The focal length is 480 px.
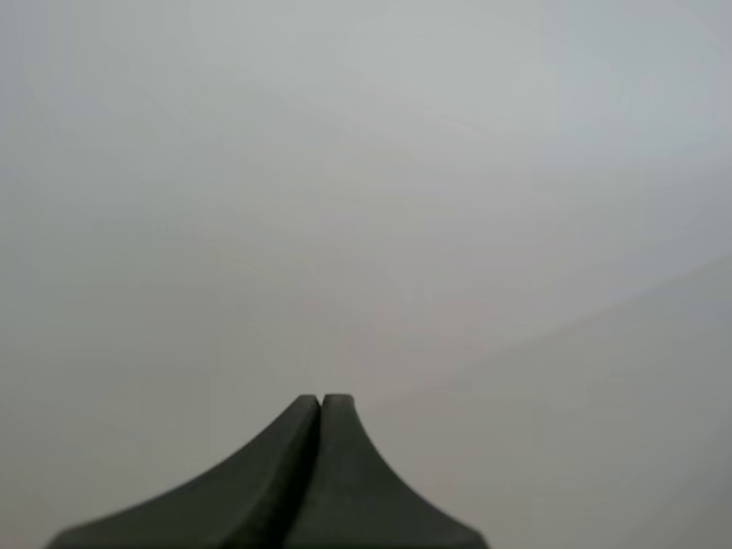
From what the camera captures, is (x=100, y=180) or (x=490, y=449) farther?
(x=490, y=449)

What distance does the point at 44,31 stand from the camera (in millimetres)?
318

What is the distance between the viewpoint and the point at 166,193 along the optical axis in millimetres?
337

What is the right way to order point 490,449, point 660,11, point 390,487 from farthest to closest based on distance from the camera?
point 490,449 → point 660,11 → point 390,487

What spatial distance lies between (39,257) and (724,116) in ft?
1.623

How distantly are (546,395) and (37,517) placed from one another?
42.9cm

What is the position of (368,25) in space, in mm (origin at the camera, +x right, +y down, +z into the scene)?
(2, -164, 312)

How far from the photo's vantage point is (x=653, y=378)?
359mm

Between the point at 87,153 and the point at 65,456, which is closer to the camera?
the point at 87,153

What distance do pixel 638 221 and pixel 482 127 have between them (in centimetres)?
13.3

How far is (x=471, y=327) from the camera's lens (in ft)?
1.157

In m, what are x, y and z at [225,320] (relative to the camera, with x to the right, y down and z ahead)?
(-0.105, 0.035, 0.355)

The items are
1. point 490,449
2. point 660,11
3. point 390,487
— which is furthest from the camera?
point 490,449

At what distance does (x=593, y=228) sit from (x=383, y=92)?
177 mm

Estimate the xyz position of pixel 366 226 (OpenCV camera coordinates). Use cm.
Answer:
(0.0, -3.4, 33.9)

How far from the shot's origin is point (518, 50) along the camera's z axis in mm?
313

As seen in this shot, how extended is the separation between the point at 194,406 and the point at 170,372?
33 millimetres

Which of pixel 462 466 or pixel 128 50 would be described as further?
pixel 462 466

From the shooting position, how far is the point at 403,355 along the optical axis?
35.8 cm

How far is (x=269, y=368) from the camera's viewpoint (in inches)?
14.26

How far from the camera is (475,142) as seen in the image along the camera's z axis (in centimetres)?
32.6

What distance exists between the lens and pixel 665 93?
317 millimetres

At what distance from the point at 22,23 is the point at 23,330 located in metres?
0.213
